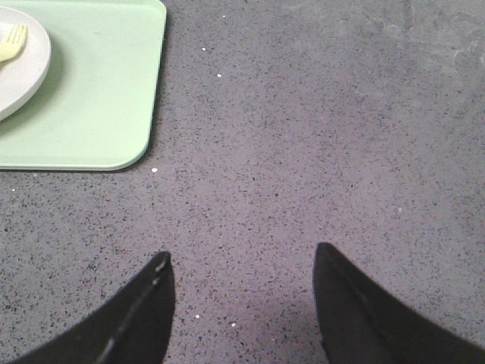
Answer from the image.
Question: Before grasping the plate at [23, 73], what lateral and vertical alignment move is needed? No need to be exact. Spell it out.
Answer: Twenty-four centimetres left; three centimetres up

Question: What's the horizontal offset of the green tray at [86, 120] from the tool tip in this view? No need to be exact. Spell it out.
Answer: Sixteen centimetres left

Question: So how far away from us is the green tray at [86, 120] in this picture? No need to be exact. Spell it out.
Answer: Thirty-eight centimetres

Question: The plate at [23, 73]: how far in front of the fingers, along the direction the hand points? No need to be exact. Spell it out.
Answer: Thirty-two centimetres

